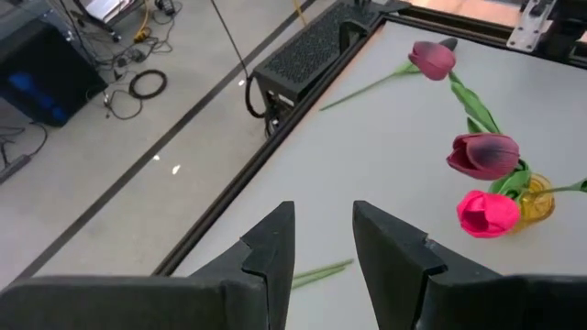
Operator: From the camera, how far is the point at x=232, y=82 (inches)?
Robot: The depth is 79.1 in.
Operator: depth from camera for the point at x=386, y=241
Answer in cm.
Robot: It's roughly 7.7 cm from the lens.
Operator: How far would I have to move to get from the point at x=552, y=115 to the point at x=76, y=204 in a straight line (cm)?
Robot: 206.9 cm
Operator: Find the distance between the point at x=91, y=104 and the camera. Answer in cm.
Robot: That's 211.6 cm.
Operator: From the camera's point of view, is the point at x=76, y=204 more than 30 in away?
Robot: yes
